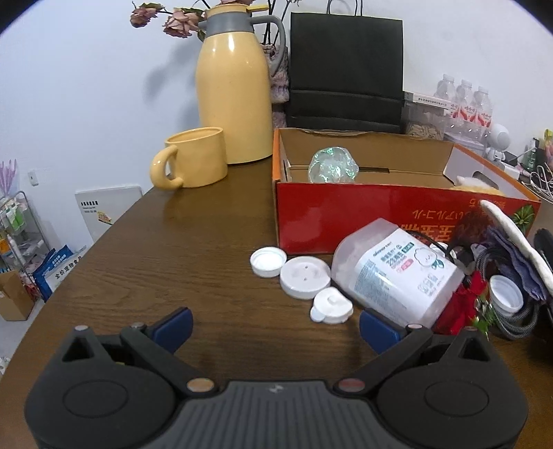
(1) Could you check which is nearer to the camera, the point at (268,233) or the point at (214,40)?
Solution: the point at (268,233)
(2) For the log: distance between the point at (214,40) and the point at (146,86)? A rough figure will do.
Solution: 434 mm
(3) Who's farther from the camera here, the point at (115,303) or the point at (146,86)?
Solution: the point at (146,86)
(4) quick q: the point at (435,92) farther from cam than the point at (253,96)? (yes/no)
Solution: yes
